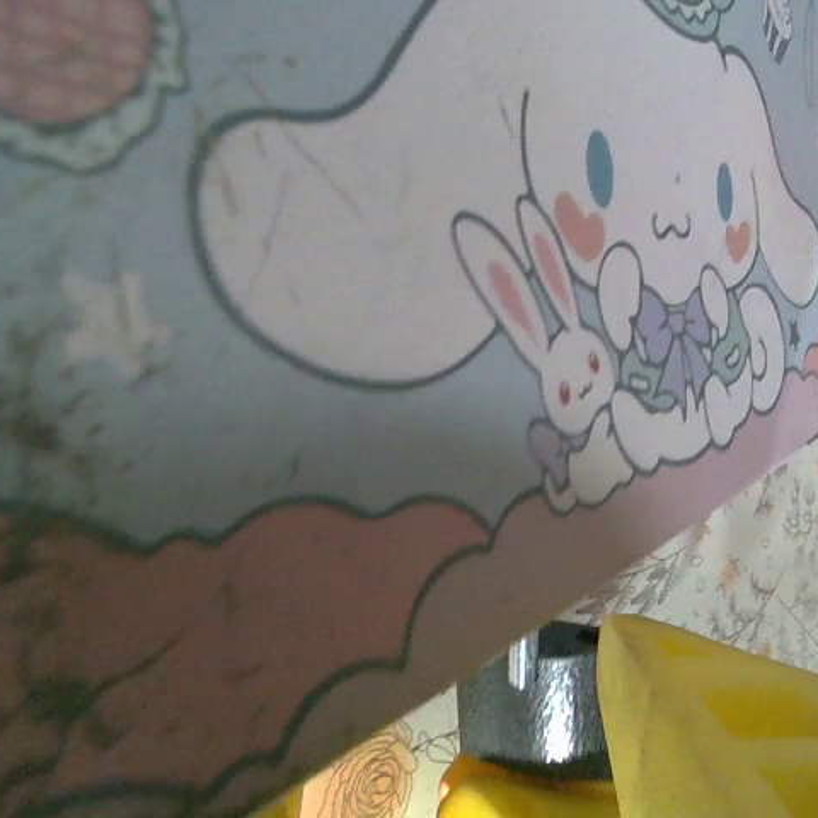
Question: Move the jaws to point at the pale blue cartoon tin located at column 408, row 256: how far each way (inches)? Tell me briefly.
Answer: Translate 0.2 in left and 2.4 in up.

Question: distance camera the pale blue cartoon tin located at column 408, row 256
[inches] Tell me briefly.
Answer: Its depth is about 2.0 in.

